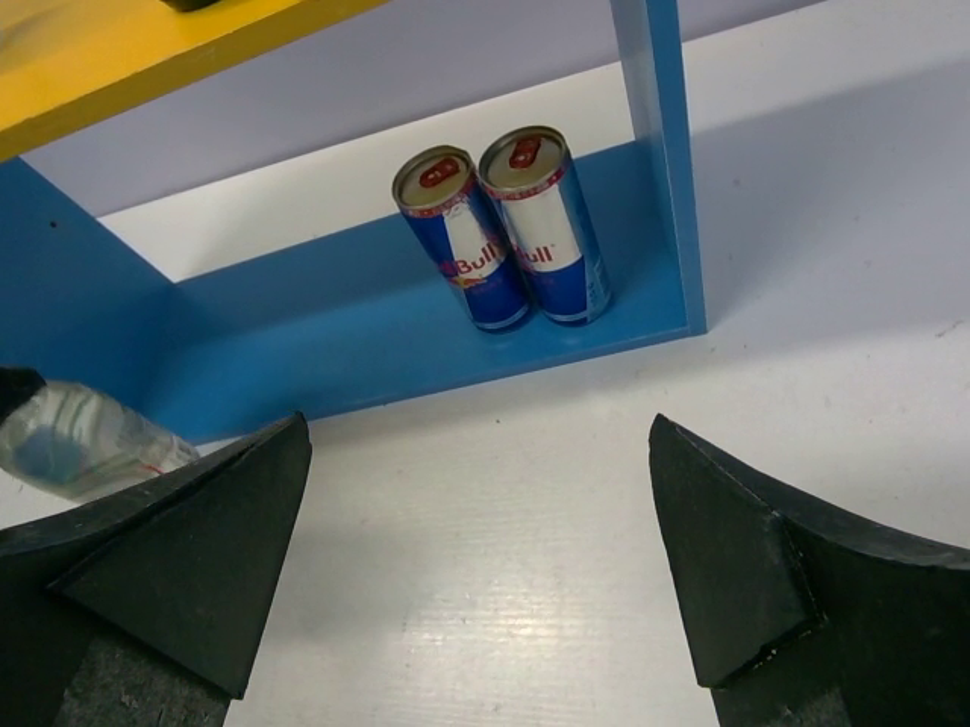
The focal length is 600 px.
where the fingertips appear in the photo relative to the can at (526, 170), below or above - Below
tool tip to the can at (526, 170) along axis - 0.210 m
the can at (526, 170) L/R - Right
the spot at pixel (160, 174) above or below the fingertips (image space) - Above
